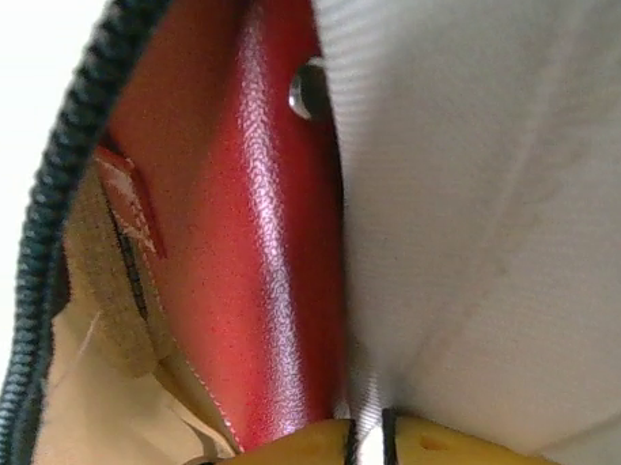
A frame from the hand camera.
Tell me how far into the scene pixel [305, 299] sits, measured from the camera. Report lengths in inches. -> 3.3
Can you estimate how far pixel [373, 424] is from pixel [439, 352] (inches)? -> 1.0
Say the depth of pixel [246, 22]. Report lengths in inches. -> 2.5
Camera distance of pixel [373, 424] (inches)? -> 3.7
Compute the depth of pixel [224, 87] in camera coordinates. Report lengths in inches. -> 2.7
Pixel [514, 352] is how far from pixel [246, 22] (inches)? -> 2.1
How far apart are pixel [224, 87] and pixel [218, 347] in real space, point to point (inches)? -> 2.1
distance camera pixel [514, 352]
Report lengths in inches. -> 2.6
